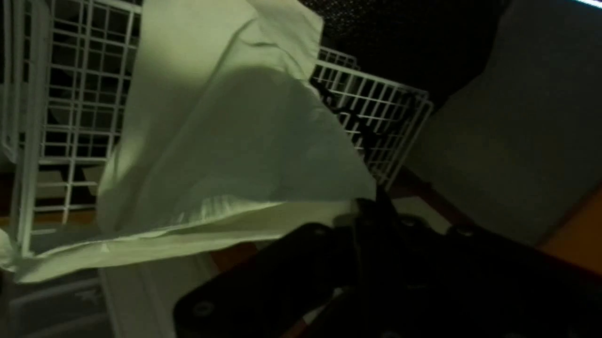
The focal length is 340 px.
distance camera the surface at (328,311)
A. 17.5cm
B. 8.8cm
B
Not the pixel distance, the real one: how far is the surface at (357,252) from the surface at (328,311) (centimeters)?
2.1cm.
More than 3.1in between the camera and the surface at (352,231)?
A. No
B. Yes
B
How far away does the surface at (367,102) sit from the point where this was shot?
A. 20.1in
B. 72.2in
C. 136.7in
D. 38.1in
A
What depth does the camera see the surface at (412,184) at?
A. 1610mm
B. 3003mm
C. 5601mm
A
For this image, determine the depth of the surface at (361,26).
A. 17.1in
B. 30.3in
B
